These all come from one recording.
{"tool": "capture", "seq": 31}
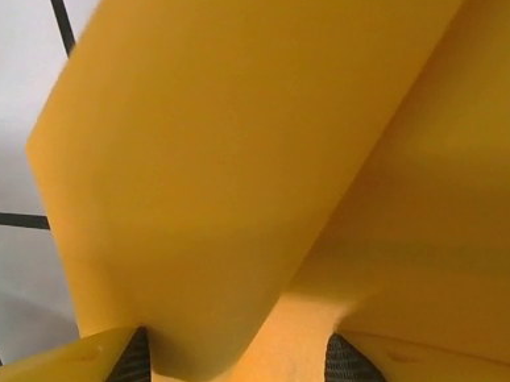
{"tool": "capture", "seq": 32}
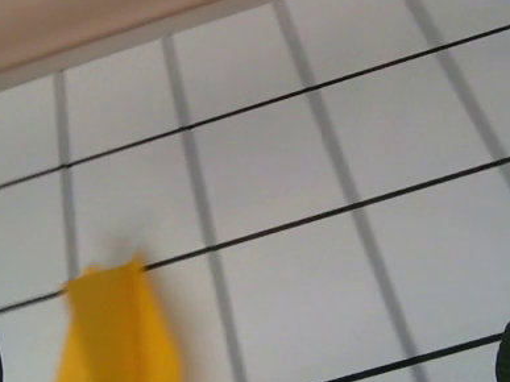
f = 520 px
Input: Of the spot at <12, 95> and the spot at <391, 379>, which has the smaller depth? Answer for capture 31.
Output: the spot at <391, 379>
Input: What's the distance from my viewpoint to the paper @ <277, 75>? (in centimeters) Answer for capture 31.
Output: about 7.3 centimetres
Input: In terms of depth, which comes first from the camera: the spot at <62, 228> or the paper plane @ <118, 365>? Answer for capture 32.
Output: the paper plane @ <118, 365>
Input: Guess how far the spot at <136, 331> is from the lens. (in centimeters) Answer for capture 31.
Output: about 8.8 centimetres
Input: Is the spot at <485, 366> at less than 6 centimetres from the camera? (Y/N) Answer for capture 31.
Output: N
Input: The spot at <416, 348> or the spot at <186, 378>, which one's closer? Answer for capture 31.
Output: the spot at <416, 348>
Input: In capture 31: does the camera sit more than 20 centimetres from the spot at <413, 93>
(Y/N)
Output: N
